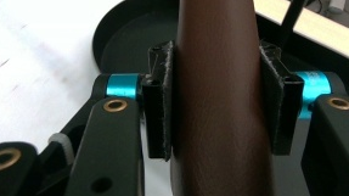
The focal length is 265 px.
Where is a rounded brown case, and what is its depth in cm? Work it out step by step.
Pixel: (219, 90)
Opposite edges: (177, 92), (258, 88)
Size in the image = √((258 - 177)² + (92 - 88)²) = 81 px
Physical size ≈ 2.9 cm
Depth = focal length · physical size / size in the image = 265 · 2.9 / 81 = 9.5 cm
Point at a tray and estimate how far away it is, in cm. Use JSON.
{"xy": [128, 28], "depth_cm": 28.3}
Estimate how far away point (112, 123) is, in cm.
6.7
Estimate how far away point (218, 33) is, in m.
0.10
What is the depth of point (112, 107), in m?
0.08
